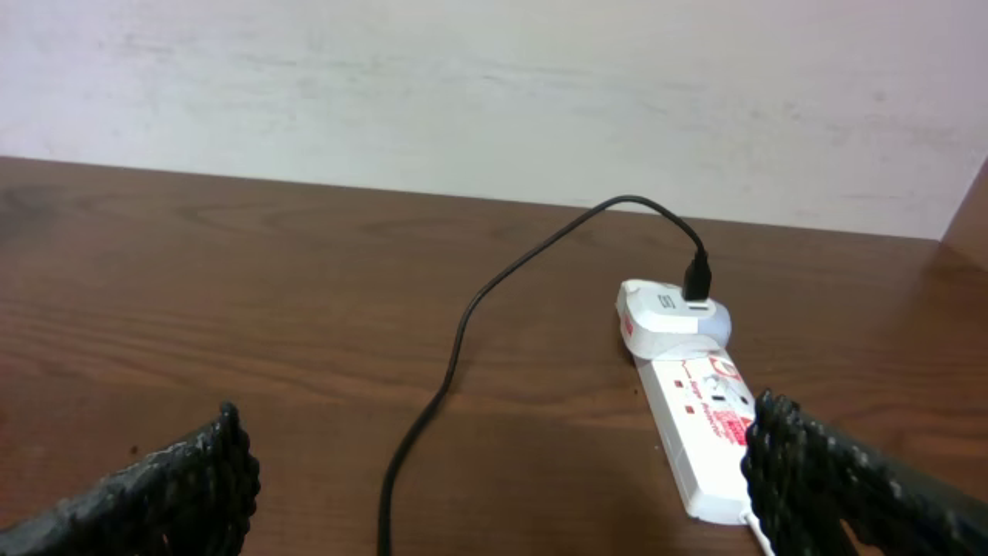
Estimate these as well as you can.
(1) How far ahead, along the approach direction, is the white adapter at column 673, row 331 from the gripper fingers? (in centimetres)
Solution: Still 20.9 cm.
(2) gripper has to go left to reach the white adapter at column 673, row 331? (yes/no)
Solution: no
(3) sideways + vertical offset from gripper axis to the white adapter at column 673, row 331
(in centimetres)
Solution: It's 11.8 cm right and 9.6 cm down.
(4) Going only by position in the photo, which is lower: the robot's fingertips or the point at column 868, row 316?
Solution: The robot's fingertips are lower in the photo.
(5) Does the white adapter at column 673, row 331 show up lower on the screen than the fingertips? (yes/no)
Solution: No.
